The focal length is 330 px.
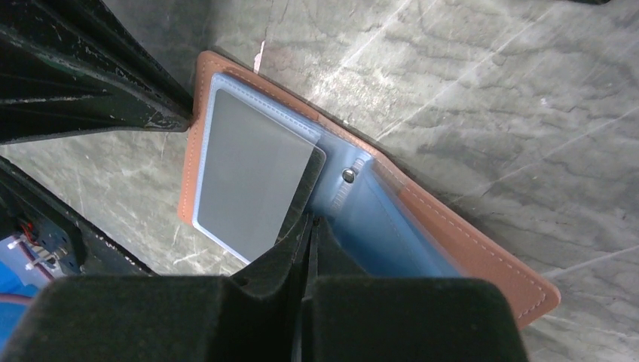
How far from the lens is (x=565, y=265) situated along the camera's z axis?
113 millimetres

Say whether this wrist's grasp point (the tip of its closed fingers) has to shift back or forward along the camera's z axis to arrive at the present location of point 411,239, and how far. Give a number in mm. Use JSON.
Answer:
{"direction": "back", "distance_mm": 26}

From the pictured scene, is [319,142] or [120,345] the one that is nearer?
[120,345]

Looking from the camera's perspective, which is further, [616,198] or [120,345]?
[616,198]

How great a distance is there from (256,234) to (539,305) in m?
0.125

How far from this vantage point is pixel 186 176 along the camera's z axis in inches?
7.19

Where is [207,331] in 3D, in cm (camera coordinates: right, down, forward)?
(-1.1, 1.4, 3.0)

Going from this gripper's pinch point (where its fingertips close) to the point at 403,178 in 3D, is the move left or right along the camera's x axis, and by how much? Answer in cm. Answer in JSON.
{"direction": "right", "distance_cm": 3.5}

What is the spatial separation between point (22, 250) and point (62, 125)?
38.7 cm

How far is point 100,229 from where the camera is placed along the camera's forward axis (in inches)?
11.32

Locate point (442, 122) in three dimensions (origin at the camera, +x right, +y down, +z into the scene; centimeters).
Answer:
(3.9, -1.9, 10.9)

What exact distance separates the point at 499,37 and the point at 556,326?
0.110 metres

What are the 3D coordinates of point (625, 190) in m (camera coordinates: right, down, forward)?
(0.088, 0.003, 0.095)

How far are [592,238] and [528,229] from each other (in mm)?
18

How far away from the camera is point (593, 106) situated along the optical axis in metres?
0.089

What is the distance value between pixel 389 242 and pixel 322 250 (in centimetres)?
4.1

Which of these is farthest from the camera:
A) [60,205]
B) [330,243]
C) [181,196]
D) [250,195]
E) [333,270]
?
[60,205]

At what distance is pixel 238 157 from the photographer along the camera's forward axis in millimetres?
151

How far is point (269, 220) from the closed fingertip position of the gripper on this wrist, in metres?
0.023

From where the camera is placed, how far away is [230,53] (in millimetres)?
135

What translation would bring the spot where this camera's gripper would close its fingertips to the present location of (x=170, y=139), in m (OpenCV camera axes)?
(-0.080, -0.040, 0.031)

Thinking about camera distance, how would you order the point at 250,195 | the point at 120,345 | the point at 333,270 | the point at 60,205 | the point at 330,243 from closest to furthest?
the point at 120,345
the point at 333,270
the point at 330,243
the point at 250,195
the point at 60,205

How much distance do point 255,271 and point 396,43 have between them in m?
0.081

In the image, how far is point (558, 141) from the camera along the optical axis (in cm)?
9.7

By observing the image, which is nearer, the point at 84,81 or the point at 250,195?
the point at 84,81

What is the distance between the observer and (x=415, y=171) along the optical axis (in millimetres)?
122

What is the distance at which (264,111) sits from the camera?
134mm
